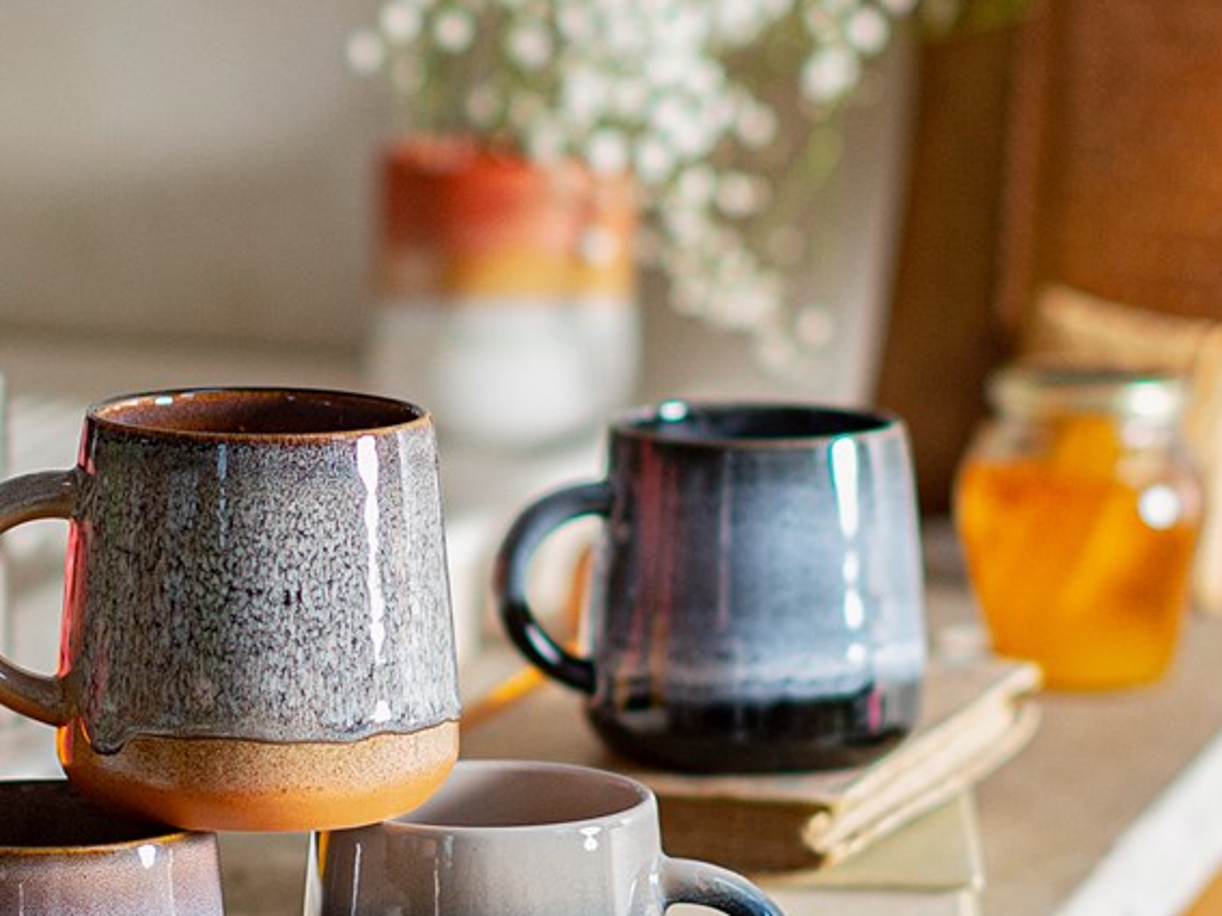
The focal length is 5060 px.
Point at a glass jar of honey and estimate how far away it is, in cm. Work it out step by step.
Location: (1082, 520)
Edge pixels: (1072, 367), (1091, 686)
Size in the image = √((1091 − 1072)² + (686 − 367)²) = 320 px
Real size ≈ 9.7 cm
Depth = focal length × real size / size in the image = 5060 × 9.7 / 320 = 153.4 cm
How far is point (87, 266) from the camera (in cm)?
197.3
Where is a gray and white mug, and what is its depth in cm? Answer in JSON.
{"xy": [235, 608], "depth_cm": 107.4}
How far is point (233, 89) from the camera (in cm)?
193.4
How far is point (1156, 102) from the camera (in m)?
1.745
